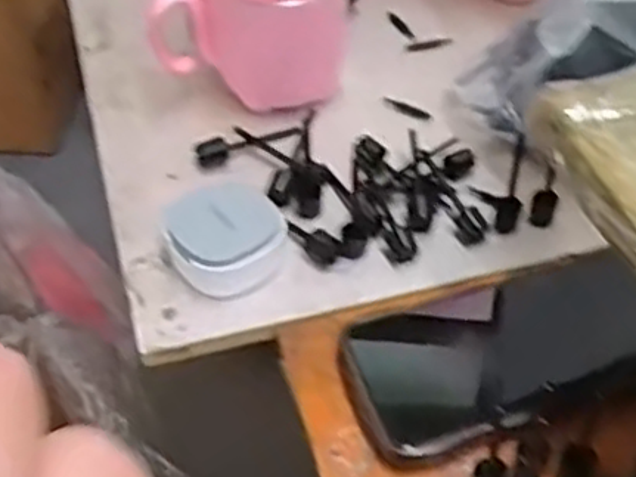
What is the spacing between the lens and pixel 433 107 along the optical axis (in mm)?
564

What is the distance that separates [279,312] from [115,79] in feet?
0.709

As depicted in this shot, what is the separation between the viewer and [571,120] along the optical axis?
33.2 centimetres

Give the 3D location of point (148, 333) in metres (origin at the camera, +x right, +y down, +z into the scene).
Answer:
(-0.082, 0.046, 0.454)

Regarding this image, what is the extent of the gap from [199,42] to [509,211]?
200mm

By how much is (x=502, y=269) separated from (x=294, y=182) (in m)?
0.122

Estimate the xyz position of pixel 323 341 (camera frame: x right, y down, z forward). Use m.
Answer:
(0.003, 0.049, 0.438)

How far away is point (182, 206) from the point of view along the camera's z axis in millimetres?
491

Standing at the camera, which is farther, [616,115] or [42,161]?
[42,161]

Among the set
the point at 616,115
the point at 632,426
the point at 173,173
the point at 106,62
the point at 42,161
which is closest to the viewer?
the point at 616,115

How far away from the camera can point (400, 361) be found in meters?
0.451

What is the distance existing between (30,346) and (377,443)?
448mm

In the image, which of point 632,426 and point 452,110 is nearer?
point 632,426

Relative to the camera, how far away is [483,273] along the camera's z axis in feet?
1.546

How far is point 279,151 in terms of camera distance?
1.793ft

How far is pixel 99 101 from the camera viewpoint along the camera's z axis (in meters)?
0.577

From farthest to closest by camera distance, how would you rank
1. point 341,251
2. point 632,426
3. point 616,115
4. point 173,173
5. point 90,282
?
1. point 90,282
2. point 173,173
3. point 341,251
4. point 632,426
5. point 616,115

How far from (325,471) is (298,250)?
0.129 metres

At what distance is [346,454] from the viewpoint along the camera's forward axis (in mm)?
399

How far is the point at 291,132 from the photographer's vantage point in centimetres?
54.2

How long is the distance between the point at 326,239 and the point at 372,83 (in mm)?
144

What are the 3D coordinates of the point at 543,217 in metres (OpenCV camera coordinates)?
(0.123, -0.011, 0.493)

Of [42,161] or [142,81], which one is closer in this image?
[142,81]
